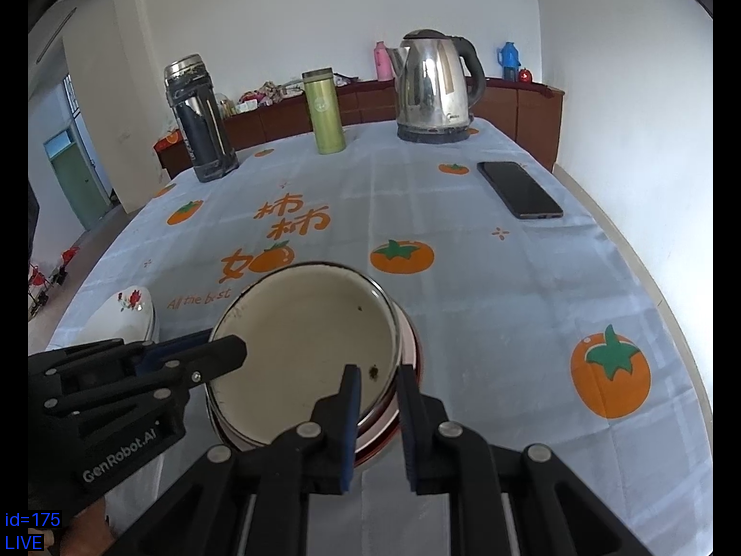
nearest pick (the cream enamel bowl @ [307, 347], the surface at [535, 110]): the cream enamel bowl @ [307, 347]
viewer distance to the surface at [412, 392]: 3.8 in
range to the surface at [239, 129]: 81.2 in
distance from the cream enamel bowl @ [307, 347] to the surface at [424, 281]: 5.3 in
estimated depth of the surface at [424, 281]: 10.4 in
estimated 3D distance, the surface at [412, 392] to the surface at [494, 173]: 15.8 in
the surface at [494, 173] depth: 15.7 in
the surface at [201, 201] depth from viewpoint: 20.7 in
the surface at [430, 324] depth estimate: 9.0 in
